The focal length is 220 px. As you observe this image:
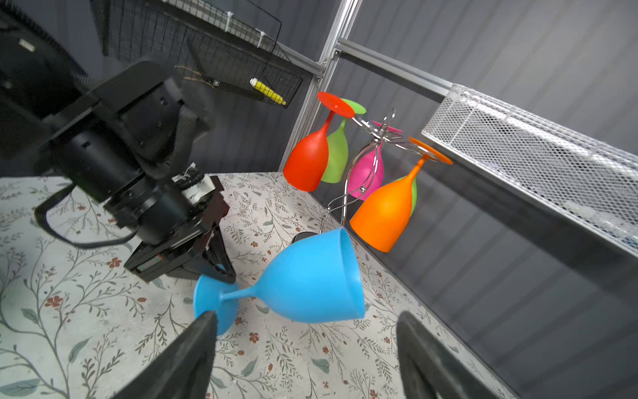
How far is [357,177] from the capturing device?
52.6cm

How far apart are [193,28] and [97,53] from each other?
0.182 meters

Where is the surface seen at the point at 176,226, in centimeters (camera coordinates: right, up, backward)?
(-12.9, -2.9, -22.1)

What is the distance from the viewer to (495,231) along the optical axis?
519 millimetres

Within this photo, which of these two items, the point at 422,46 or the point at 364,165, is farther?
the point at 422,46

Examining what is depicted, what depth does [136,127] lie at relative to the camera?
176 mm

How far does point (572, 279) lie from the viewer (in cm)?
44.5

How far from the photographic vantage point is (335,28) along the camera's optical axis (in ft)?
2.354

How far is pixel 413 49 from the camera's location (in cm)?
60.7

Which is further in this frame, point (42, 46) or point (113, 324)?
point (113, 324)

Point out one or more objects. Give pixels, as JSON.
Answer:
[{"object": "glass", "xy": [311, 279]}]

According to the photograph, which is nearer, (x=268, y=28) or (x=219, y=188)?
(x=219, y=188)

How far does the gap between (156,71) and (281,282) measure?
0.622 ft

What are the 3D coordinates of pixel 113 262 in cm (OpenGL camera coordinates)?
(-31.8, -10.5, -36.6)

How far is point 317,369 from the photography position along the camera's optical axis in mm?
366

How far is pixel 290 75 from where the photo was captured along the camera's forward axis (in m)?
0.698

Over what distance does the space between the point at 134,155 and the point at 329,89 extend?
0.723 m

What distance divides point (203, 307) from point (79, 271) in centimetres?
25.1
